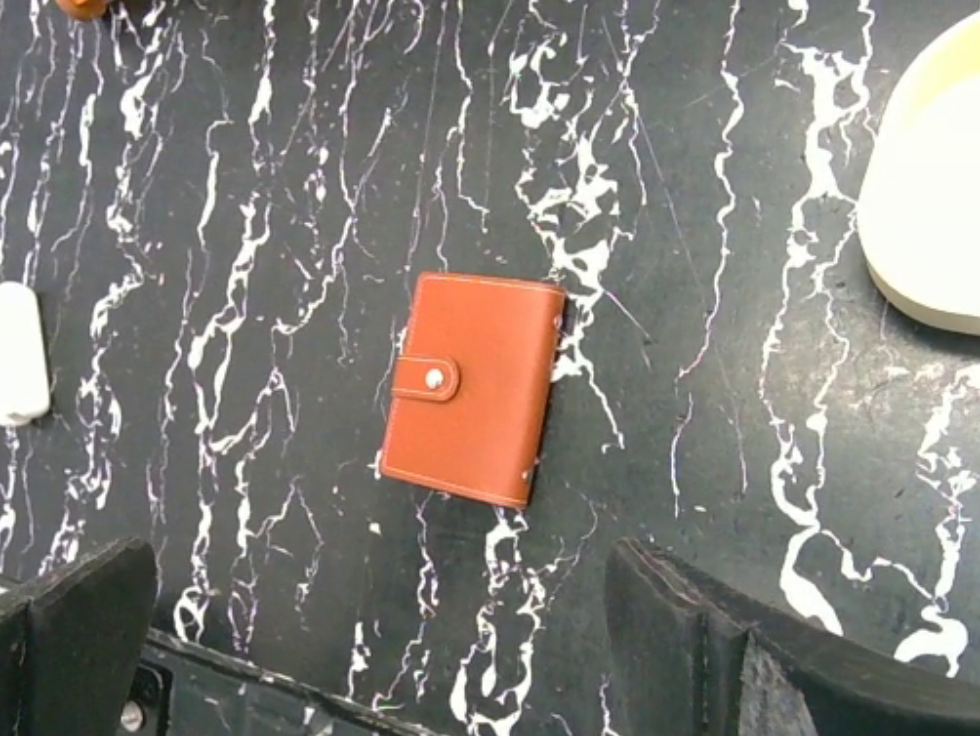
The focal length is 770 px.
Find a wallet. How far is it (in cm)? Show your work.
Pixel: (471, 379)
Endpoints: (452, 492), (489, 277)
Apparent size = sqrt((489 - 452)^2 + (492 - 277)^2) = 218 px
True size: about 10.4 cm
Depth = focal length * true size / apparent size = 770 * 10.4 / 218 = 36.7 cm
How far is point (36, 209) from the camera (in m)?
0.594
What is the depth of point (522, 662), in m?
0.368
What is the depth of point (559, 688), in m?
0.358
